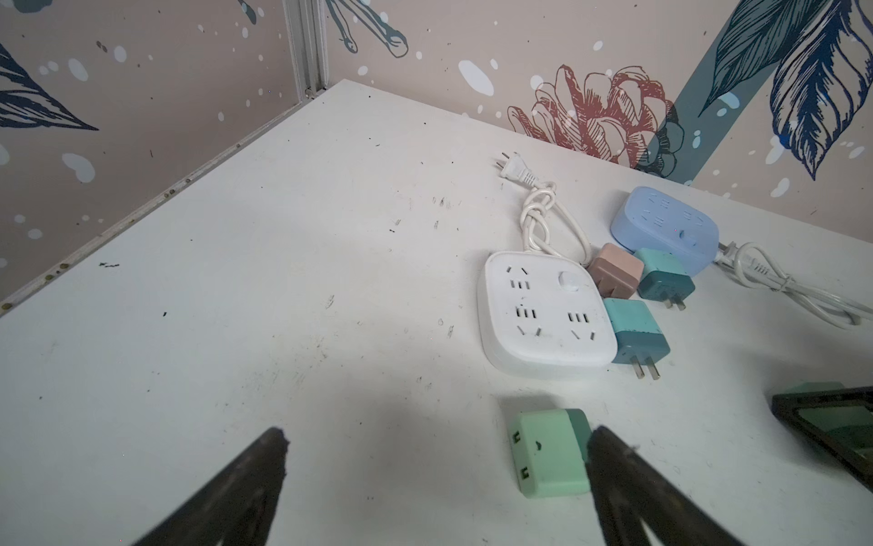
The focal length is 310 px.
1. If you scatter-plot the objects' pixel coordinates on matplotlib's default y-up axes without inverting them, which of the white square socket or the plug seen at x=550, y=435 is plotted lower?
the white square socket
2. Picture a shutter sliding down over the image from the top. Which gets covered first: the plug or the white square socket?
the white square socket
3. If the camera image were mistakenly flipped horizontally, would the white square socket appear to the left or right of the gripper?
left
